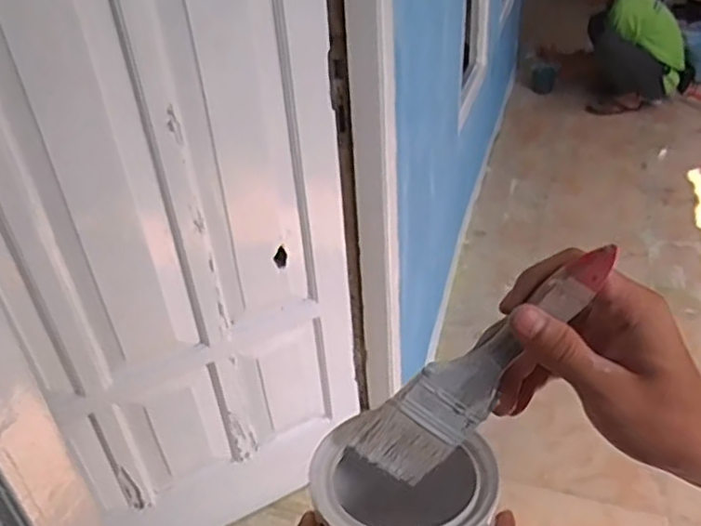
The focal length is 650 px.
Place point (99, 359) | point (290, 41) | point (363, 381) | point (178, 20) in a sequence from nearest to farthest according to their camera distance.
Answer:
point (178, 20)
point (290, 41)
point (99, 359)
point (363, 381)

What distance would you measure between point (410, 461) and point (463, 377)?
0.066 metres

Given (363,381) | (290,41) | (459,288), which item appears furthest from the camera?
(459,288)

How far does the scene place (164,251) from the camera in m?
1.087

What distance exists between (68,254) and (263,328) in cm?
41.2

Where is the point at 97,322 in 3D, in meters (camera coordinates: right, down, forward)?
(-0.423, 0.099, 1.092)

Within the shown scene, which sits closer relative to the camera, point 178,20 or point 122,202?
point 178,20

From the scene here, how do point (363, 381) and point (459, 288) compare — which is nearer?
point (363, 381)

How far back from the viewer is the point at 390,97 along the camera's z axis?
1.126 m

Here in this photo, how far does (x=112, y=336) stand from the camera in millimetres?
1120

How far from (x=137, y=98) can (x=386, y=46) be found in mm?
402

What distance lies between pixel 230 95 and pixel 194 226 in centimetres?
22.8

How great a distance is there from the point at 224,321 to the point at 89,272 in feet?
0.903

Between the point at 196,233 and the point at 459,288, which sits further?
the point at 459,288

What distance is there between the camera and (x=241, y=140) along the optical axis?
41.55 inches

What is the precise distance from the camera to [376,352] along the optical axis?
1.475 metres

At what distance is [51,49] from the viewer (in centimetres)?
84.9

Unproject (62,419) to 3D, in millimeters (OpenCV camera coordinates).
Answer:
(-506, 275, 1149)

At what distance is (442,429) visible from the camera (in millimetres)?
376

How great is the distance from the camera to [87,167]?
95.3 centimetres

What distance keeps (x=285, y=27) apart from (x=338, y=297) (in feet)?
1.835

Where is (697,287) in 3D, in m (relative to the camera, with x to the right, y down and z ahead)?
(1.258, 0.089, 2.367)

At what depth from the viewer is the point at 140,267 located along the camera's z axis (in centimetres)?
108.0
